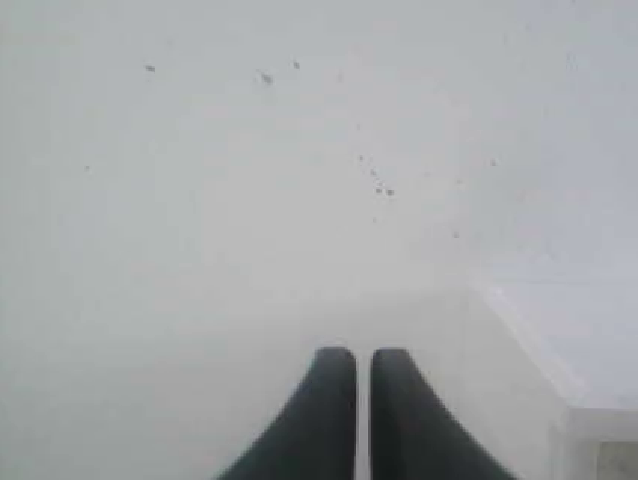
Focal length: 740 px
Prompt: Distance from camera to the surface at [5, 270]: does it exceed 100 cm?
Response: no

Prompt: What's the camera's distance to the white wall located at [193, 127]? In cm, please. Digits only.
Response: 63.4

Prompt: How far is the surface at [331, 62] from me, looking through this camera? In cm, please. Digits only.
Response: 61.7

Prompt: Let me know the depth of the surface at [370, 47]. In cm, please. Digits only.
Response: 61.3

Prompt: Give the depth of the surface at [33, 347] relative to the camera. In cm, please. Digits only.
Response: 68.8

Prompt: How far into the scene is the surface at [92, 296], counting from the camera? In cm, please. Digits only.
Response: 67.7

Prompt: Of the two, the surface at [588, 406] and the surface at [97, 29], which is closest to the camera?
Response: surface at [588, 406]

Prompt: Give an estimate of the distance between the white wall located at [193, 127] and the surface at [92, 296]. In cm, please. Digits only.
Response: 17.8

